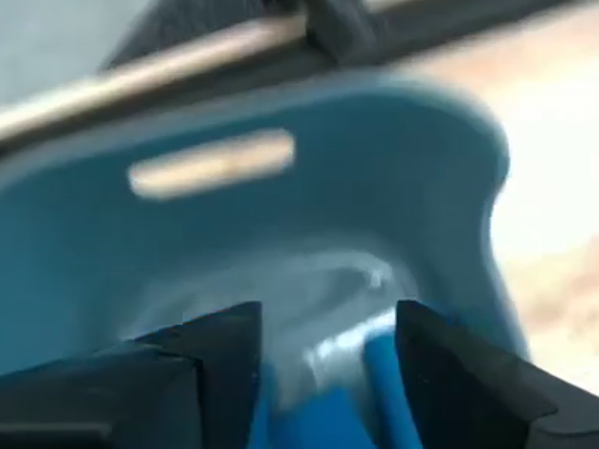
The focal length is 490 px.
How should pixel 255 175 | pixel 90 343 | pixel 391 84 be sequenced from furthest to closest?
1. pixel 90 343
2. pixel 255 175
3. pixel 391 84

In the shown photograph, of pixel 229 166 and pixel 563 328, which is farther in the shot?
pixel 229 166

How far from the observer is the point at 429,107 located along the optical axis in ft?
0.402

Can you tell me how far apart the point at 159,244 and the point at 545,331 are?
0.463 feet

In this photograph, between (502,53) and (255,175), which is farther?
(502,53)

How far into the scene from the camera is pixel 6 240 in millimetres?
131

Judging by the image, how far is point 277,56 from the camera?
21.2 cm

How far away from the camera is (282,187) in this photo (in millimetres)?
153

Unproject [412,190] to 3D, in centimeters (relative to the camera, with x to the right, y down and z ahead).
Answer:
(3.4, -1.0, 15.0)

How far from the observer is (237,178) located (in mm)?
146

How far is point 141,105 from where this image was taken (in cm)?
21.5

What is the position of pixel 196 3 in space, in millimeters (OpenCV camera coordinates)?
(-48, -104, 229)

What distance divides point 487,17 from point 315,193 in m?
0.129

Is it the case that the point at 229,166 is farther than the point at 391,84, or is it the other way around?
the point at 229,166

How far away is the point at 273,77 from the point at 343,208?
0.249 feet

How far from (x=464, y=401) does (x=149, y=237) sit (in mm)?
119

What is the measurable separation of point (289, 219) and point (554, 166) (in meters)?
0.111

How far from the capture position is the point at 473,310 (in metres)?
0.143

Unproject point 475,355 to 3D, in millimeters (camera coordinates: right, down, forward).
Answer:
(28, 21, 77)

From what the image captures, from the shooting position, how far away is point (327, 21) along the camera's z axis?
20.3 centimetres

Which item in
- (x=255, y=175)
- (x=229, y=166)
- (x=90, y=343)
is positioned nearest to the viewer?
(x=255, y=175)

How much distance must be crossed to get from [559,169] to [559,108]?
2.9cm

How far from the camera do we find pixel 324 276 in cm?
18.3
